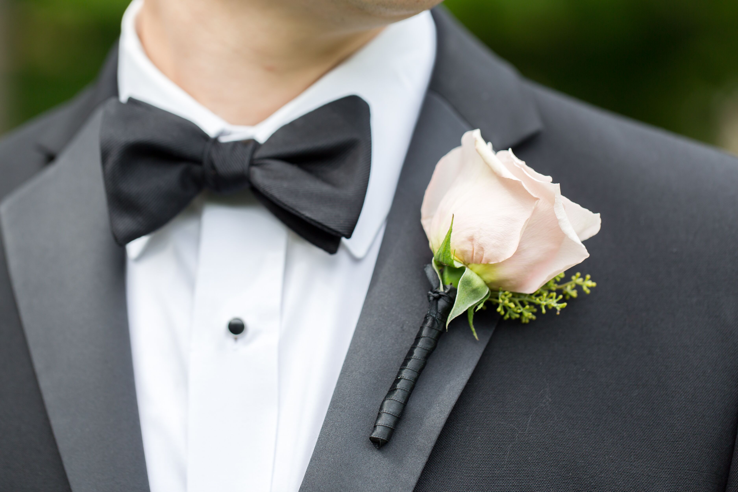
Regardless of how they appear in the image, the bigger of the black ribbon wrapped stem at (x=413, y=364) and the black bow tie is the black bow tie.
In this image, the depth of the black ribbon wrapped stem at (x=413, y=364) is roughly 373 millimeters.
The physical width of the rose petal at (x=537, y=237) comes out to 46 millimeters.
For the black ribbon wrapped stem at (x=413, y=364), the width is 8 millimeters.
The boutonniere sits 361 millimeters from the camera.
